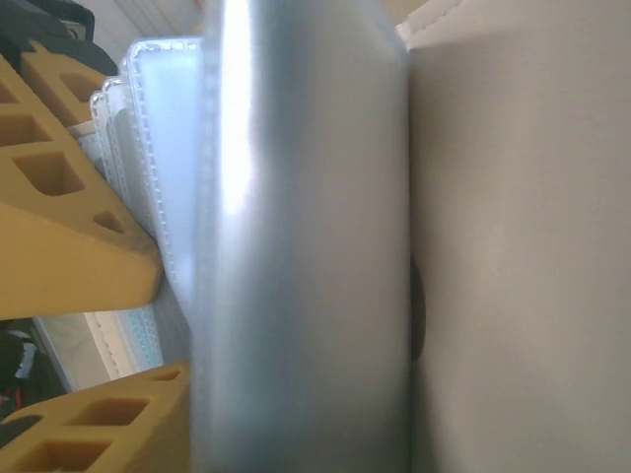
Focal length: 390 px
Question: depth of the holder at (296, 246)
Use mm.
Answer: 58mm

Question: What's the distance from my viewpoint to the spot at pixel (59, 38)? Use mm.
Answer: 109mm

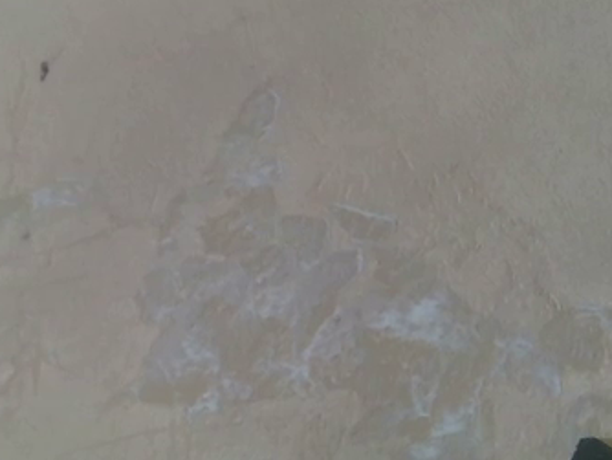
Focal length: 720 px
Question: depth of the spot at pixel (448, 24)
Use mm.
Answer: 263mm

Question: What's the distance from my viewpoint to the spot at pixel (438, 105)? Use mm.
Answer: 253mm

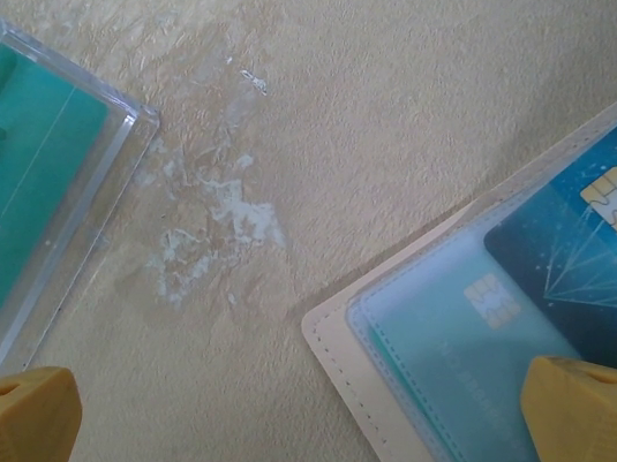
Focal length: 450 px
Question: depth of the holder at (332, 347)
Use mm.
Answer: 117mm

Question: What's the distance from my viewpoint to the spot at pixel (482, 445)? Use mm.
Answer: 101mm

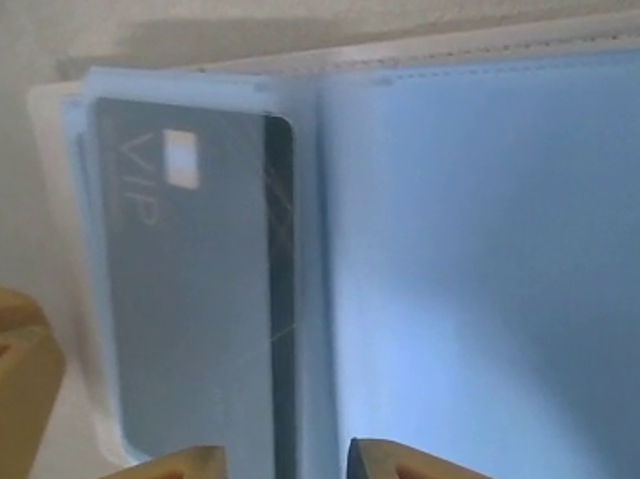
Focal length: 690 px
Question: depth of the holder at (518, 265)
Use mm.
Answer: 110mm

Question: What's the distance from my viewpoint to the spot at pixel (496, 60)? Use mm.
Answer: 107mm

